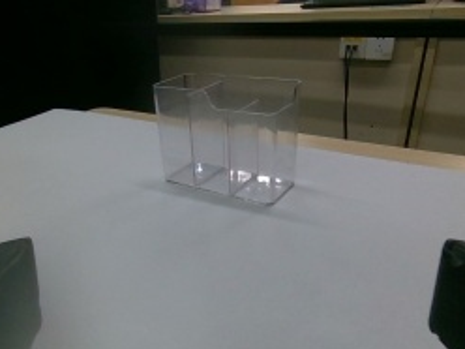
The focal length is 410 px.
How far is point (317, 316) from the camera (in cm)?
25.2
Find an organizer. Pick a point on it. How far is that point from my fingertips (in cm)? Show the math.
Where the fingertips would meet: pixel (228, 247), depth ≈ 11.2 cm
Organizer: pixel (227, 128), depth ≈ 35.8 cm
Ahead = object depth − fingertip depth = 35.8 − 11.2 = 24.6 cm
Right of the fingertips ≈ 1.9 cm
Down from the fingertips ≈ -9.0 cm
Total distance = √(ahead² + right² + down²) = √(24.6² + 1.9² + (-9.0)²) = 26.3 cm
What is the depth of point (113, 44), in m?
1.277
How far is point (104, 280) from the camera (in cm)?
29.8
